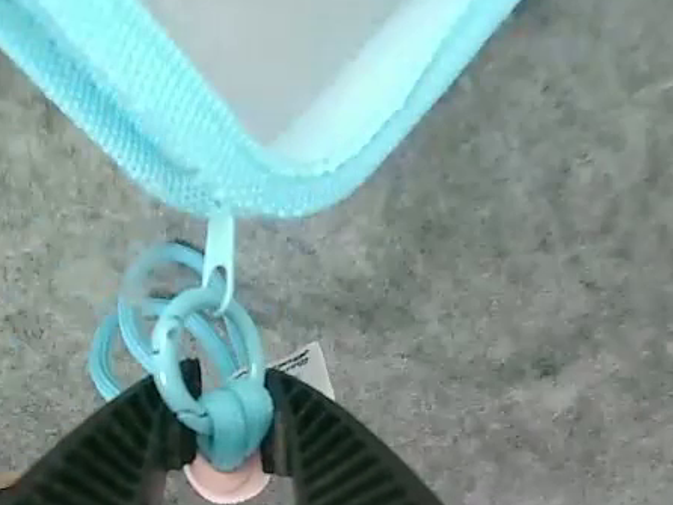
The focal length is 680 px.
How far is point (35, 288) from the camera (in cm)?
21.1
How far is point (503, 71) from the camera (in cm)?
19.4
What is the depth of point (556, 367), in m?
0.23
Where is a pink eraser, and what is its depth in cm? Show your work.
Location: (224, 489)
Edges: (189, 480), (269, 477)
Apparent size = √((269 - 189)² + (480 - 477)²) = 80 px
Physical size ≈ 1.5 cm
Distance from the camera = focal length × physical size / apparent size = 680 × 1.5 / 80 = 12.8 cm
